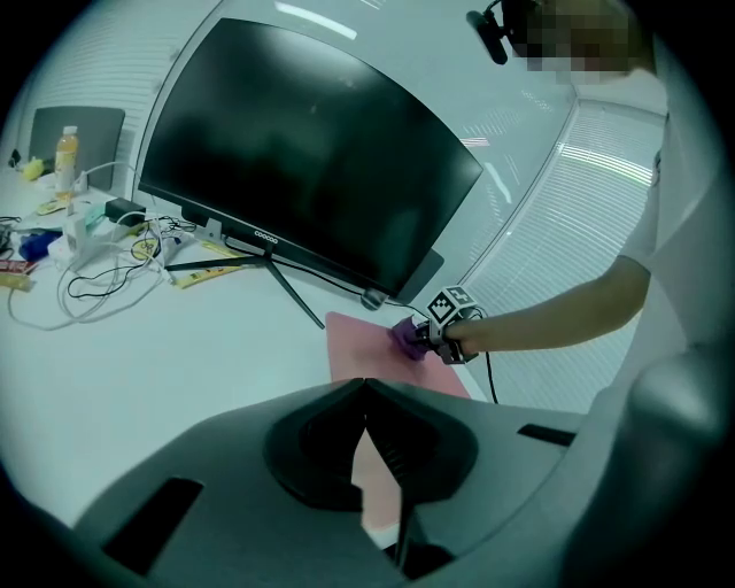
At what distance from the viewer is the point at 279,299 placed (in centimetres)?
34.2

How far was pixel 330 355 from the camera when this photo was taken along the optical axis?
30.4 cm

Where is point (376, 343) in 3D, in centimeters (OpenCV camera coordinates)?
(2.5, 12.3, 41.2)

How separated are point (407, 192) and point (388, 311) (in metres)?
0.40

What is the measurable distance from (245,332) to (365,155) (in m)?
0.34

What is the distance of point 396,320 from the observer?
57.8 cm

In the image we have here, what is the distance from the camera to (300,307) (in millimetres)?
360

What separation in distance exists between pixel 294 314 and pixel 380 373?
0.21 metres

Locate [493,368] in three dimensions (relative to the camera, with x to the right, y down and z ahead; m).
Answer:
(0.493, 0.289, 0.554)

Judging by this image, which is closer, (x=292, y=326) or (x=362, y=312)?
(x=292, y=326)

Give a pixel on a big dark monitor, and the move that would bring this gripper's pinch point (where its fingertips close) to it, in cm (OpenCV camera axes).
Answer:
[300, 148], offset (-11.0, -27.9, 10.4)

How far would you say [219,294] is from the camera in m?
0.26

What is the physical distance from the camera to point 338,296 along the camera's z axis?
0.48 meters

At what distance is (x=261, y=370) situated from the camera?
209mm

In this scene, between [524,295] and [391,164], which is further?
[524,295]

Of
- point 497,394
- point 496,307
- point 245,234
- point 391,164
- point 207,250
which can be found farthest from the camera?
point 496,307

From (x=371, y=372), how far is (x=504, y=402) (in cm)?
56.8

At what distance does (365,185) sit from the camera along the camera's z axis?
0.27 metres
